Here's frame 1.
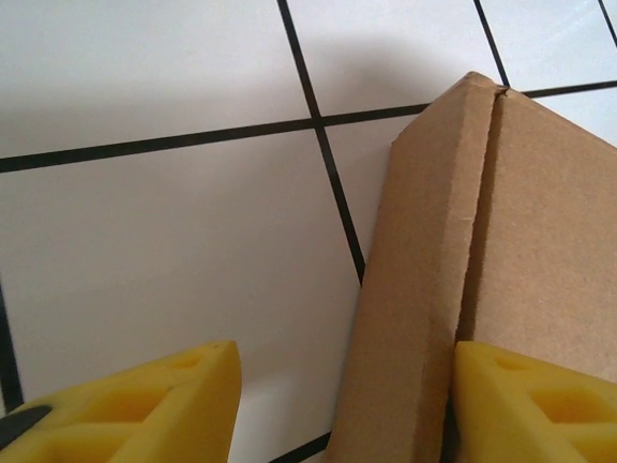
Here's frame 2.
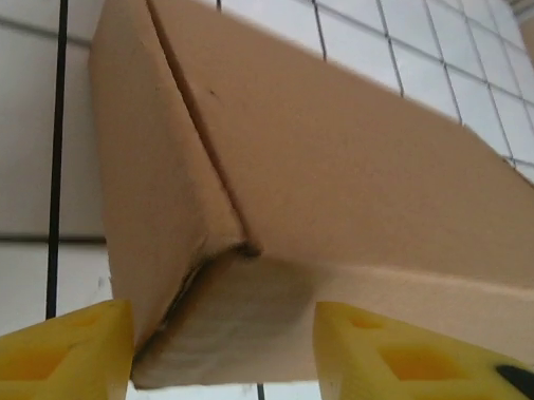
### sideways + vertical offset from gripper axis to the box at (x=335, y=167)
The planar move that aligns the end effector with the box at (x=335, y=167) is 37 mm right and 12 mm up.

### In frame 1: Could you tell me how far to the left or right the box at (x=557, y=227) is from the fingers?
I need to move sideways to line up with the box at (x=557, y=227), and the move is 57 mm right.

